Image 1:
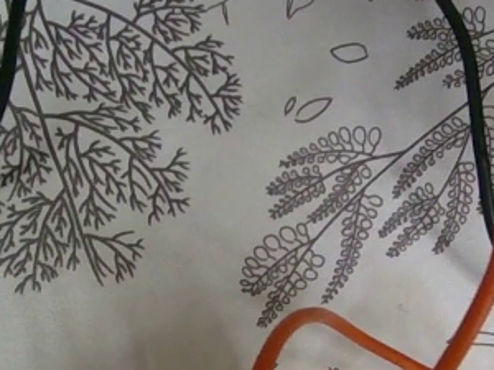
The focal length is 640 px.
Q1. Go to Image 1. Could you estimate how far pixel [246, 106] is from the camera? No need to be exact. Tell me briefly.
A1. I'd estimate 10 centimetres.

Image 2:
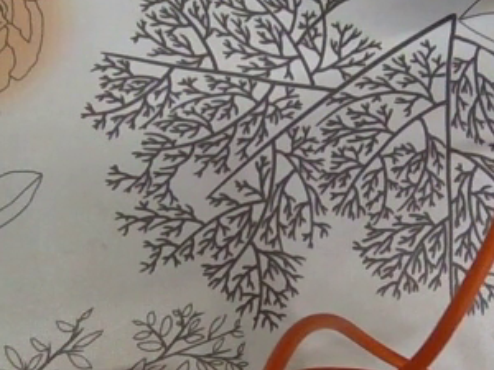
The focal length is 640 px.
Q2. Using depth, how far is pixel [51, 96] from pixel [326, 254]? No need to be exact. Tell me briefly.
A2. About 5 centimetres apart.

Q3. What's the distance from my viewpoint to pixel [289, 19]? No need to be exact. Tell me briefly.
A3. Depth: 11 centimetres.

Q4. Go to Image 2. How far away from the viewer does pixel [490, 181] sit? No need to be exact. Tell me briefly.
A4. 10 centimetres.

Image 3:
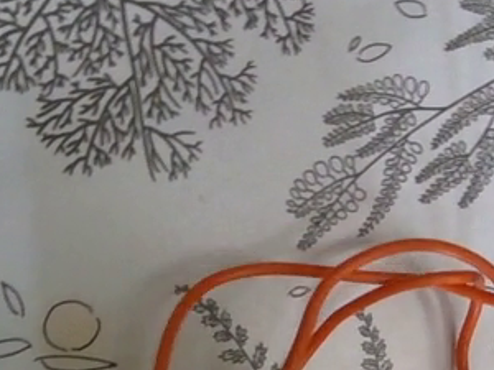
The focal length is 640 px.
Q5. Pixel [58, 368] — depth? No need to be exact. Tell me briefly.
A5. Roughly 9 centimetres.

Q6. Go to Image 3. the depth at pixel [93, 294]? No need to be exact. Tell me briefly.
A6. Pixel [93, 294] sits about 9 centimetres away.

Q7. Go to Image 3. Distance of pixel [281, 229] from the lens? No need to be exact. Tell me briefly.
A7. Estimated at 10 centimetres.

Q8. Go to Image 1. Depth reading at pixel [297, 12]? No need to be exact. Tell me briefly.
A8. 10 centimetres or so.

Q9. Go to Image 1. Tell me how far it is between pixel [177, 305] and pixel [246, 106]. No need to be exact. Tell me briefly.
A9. Best guess: 3 centimetres.

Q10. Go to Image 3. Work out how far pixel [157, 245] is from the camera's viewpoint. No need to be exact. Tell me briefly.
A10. Close to 9 centimetres.

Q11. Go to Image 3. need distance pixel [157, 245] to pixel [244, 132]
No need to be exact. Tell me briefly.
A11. approx 2 centimetres

